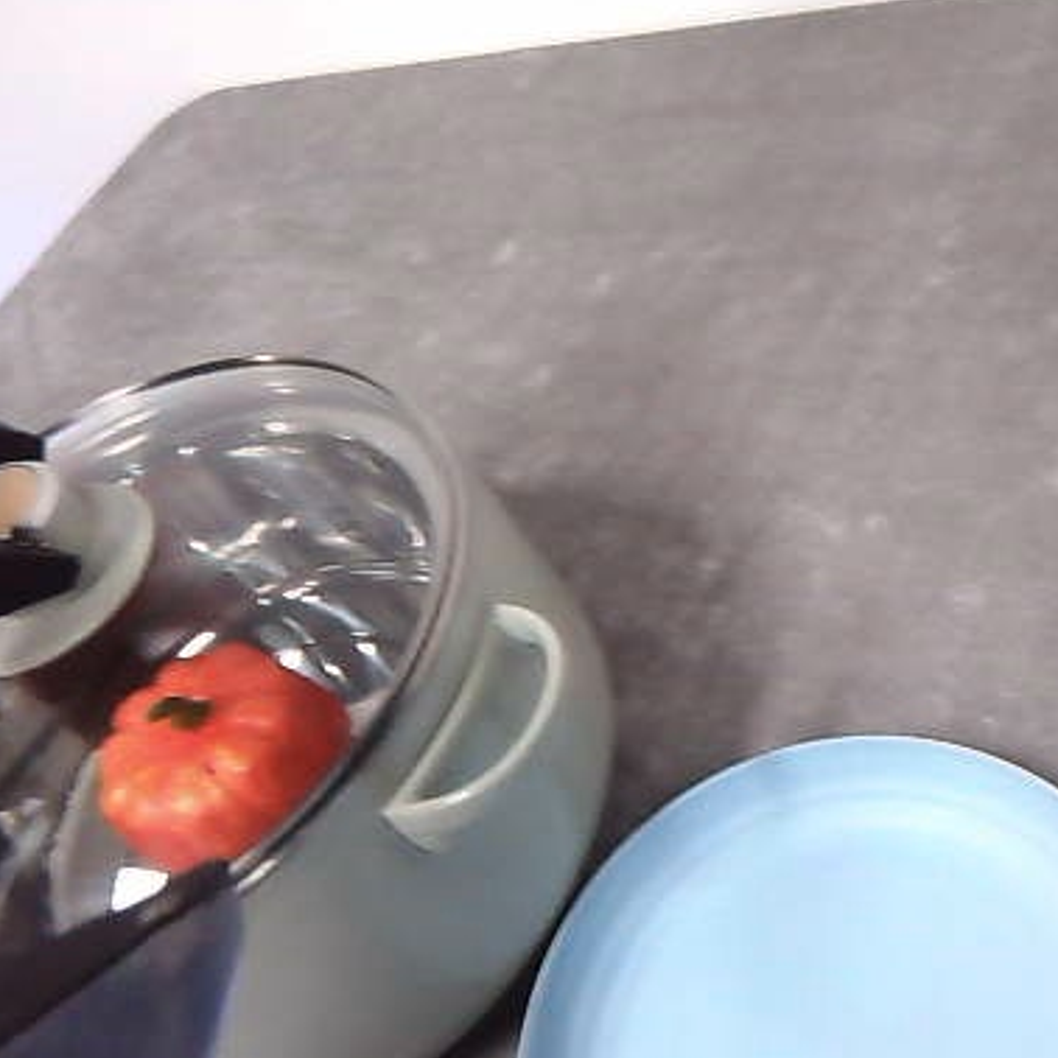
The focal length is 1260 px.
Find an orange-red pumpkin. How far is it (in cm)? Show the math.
Position in the image: (219, 754)
Endpoints: (123, 841), (291, 673)
Apparent size = sqrt((291 - 123)**2 + (841 - 673)**2) = 238 px
Physical size ~ 7.3 cm
Distance from the camera = focal length * physical size / apparent size = 1260 * 7.3 / 238 = 38.6 cm
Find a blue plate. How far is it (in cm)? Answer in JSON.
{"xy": [860, 1034], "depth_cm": 38.3}
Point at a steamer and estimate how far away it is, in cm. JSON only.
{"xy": [426, 891], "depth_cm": 36.1}
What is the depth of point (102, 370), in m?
0.780
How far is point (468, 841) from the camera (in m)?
0.363
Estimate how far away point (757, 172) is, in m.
0.656
